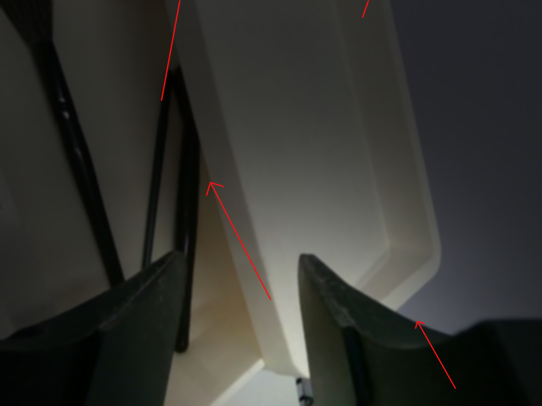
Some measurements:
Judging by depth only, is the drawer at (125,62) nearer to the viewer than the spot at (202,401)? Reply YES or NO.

NO

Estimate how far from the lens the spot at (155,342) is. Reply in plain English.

That's 10.8 cm.

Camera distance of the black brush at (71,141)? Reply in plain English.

The black brush at (71,141) sits about 19.9 cm away.

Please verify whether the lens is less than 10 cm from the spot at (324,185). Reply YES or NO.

NO

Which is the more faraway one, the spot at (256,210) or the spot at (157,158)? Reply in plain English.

The spot at (157,158), I'd say.

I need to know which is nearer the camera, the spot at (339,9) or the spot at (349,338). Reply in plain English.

The closer one is the spot at (349,338).

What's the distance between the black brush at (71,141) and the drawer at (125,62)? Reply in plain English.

Straight line: 7.6 cm.

